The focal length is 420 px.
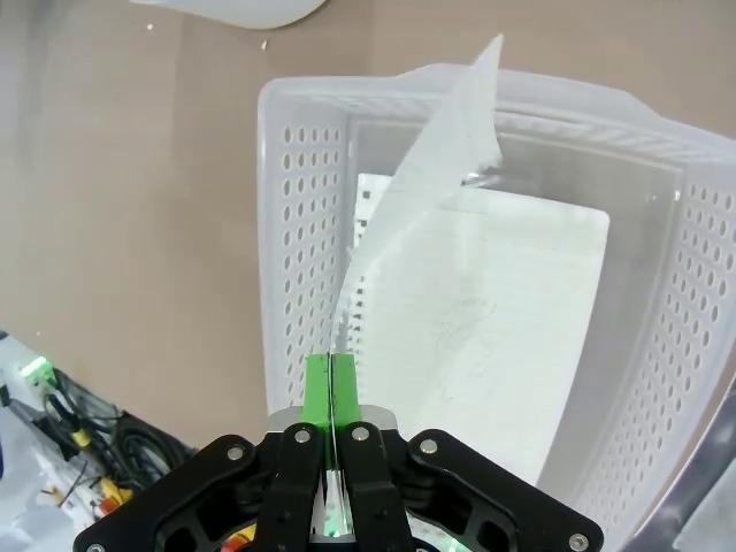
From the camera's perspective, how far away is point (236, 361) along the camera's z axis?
31.5 centimetres

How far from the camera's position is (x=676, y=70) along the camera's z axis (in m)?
0.16

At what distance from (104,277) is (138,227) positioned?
84mm

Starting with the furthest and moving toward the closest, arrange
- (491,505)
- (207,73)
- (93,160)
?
(93,160), (207,73), (491,505)

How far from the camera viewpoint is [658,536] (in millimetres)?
1223

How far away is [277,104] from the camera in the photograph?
16.1 centimetres

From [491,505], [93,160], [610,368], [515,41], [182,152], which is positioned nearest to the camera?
[491,505]

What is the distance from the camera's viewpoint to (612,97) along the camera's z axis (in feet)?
0.39

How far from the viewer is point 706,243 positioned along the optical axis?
0.479ft

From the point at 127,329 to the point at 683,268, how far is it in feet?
1.43

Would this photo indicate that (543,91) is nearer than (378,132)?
Yes

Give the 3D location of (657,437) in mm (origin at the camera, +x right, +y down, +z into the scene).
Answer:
(150, 79, 170)

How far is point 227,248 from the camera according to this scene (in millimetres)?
281

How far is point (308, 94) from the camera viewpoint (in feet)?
0.53

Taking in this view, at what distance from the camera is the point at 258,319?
293mm

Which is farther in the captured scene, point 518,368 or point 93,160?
point 93,160

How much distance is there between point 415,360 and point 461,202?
0.337 ft

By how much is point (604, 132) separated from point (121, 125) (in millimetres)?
332

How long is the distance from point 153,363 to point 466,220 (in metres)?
0.31

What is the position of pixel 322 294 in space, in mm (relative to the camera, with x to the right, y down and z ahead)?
(-27, 5, 240)

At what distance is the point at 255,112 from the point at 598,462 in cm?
32.6

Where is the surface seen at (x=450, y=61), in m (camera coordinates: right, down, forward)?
(0.043, -0.119, 0.196)

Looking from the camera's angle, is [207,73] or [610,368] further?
[207,73]
